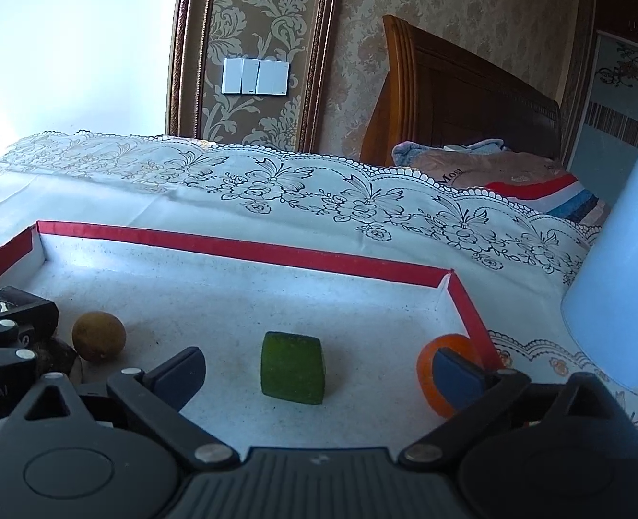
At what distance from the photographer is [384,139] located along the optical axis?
1.073 m

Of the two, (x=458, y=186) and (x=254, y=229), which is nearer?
(x=254, y=229)

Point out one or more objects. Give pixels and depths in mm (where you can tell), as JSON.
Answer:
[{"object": "orange", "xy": [425, 368]}, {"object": "green chunk", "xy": [292, 369], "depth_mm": 155}, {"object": "round brown fruit", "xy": [99, 335], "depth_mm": 155}]

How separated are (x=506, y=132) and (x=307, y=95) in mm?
1097

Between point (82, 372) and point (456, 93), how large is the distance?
53.77 inches

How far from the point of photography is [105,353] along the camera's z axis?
0.156 m

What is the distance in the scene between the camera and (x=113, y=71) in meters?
0.624

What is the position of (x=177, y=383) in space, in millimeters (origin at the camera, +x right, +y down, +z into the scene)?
(-43, 38, 99)

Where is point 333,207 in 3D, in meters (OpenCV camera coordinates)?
(0.016, -0.057, 0.388)

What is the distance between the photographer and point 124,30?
22.90 inches

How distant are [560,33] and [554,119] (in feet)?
2.063

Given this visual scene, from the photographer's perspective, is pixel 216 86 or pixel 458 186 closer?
pixel 216 86

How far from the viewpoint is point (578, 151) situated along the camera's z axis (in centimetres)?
264.0

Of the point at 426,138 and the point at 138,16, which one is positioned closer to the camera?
the point at 138,16

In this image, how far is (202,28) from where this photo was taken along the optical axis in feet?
2.108

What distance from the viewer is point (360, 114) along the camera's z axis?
1.090 meters

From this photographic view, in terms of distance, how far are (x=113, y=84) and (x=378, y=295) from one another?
767mm

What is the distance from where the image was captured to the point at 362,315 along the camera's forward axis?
23.2cm
